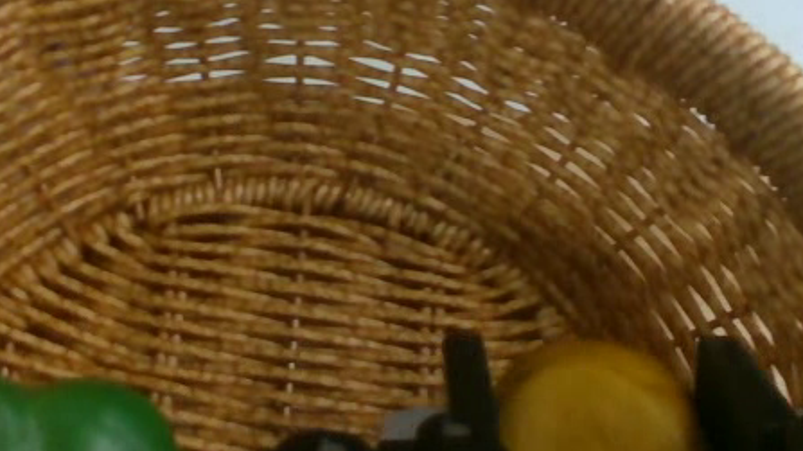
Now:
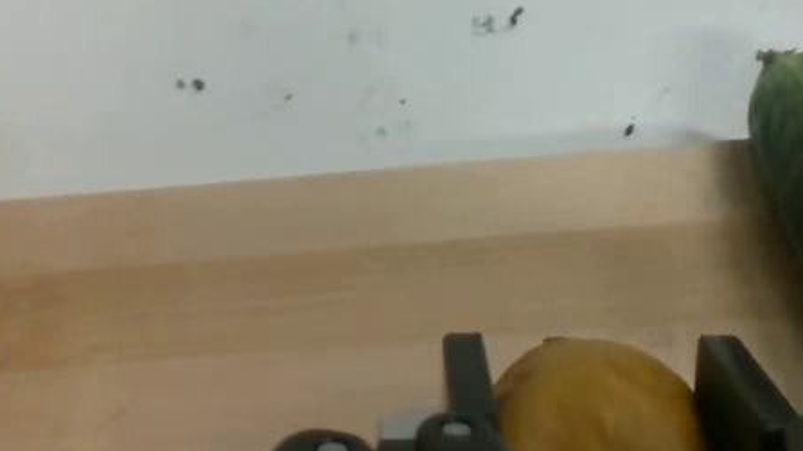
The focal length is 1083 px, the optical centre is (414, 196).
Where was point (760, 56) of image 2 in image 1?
out of view
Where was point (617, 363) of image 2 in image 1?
moved
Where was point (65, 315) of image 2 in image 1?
hidden
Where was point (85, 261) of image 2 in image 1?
hidden
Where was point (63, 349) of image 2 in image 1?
hidden
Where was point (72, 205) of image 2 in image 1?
hidden
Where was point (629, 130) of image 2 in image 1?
out of view
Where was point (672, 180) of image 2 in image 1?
out of view
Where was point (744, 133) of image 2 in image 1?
out of view
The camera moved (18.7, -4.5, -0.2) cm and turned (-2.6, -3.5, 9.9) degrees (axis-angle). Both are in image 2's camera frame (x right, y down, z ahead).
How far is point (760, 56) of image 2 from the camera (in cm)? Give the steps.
In image 1: out of view, so can't triangulate
Estimated depth ≈ 28.8 cm
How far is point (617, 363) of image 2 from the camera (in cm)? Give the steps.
In image 1: it moved, so can't triangulate
Estimated depth ≈ 17.2 cm
